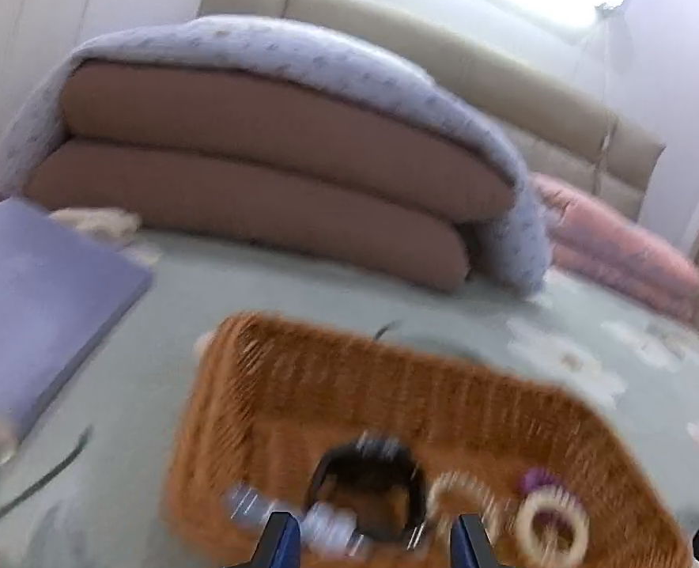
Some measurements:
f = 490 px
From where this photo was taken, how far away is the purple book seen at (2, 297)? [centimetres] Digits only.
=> 28.9
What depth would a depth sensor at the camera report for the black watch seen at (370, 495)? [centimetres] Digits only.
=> 22.9
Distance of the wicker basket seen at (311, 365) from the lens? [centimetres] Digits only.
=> 31.8
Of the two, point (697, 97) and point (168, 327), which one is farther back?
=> point (697, 97)
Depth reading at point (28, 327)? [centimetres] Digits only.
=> 28.7
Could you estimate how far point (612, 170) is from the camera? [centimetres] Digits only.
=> 179.7
